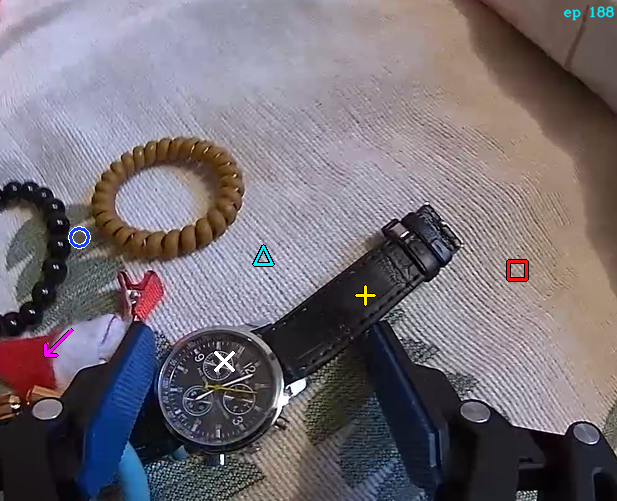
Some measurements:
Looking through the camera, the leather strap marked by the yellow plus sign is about one hundred twenty-one millimetres away.
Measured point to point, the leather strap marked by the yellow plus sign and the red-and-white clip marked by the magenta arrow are ninety-six millimetres apart.
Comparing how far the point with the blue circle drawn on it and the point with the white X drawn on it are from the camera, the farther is the point with the blue circle drawn on it.
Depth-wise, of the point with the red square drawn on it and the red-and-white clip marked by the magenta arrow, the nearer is the red-and-white clip marked by the magenta arrow.
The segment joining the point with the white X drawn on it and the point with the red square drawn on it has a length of ninety-nine millimetres.
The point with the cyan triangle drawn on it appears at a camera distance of one hundred thirty-three millimetres.
